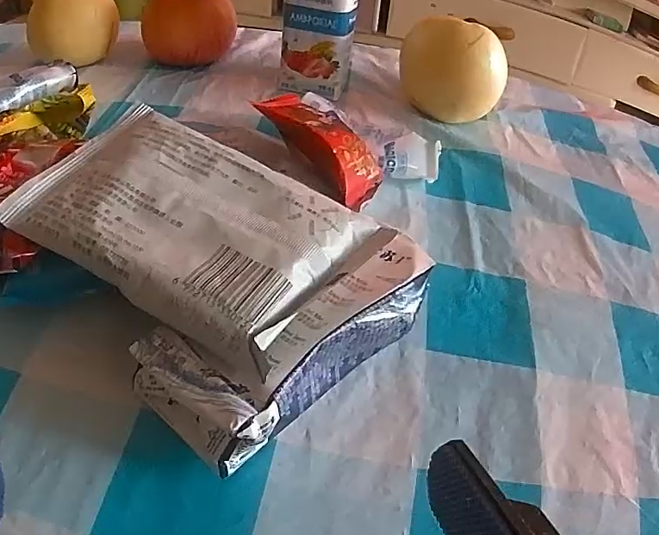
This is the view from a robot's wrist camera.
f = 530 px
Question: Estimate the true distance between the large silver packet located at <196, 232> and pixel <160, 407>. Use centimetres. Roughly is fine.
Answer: Around 7 centimetres.

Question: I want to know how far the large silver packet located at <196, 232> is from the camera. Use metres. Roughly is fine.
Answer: Around 0.20 metres.

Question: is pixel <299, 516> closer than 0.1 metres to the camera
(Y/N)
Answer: N.

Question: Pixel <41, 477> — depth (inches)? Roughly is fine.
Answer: Around 6 inches.

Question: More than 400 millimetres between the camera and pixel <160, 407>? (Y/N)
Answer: N.

